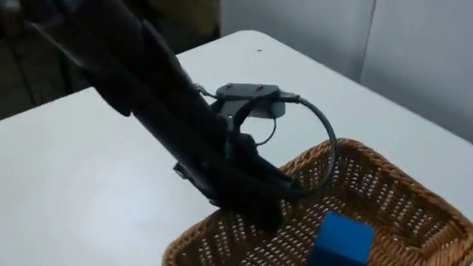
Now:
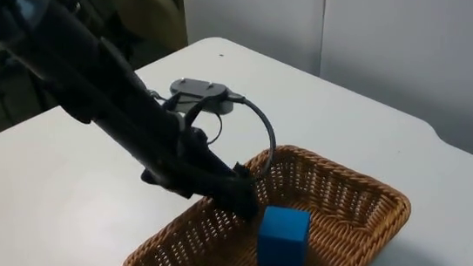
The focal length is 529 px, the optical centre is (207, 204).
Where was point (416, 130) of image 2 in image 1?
[462, 150]
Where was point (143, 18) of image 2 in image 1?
out of view
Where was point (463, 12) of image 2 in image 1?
out of view
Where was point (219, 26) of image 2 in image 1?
[260, 15]
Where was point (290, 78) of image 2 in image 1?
[332, 79]
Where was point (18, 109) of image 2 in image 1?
[36, 75]
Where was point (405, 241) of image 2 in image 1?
out of view
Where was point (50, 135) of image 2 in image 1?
[82, 117]
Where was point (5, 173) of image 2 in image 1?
[34, 154]
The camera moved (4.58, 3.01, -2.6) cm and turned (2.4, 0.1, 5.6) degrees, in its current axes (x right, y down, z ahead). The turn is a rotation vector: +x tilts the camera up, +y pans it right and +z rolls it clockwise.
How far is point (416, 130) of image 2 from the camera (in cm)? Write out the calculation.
In image 1: (462, 150)
Lens distortion: small
With the camera's turn undone = (462, 150) rotated by (-2.4, -0.1, -5.6) degrees = (454, 148)
Parallax in x = 454 − 416 = 38 px
Pixels from centre = 454 − 207 = 247 px
Depth = (focal length × move right − pixels from centre × move ahead) ÷ parallax = (529 × 4.58 − 247 × (-2.6)) ÷ 38 = (2422.82 − (-642.2)) ÷ 38 = 3065.02 ÷ 38 = 80.7 cm
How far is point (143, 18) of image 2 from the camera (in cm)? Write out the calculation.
In image 1: out of view, so can't triangulate
Depth by eye ≈ 212.0 cm
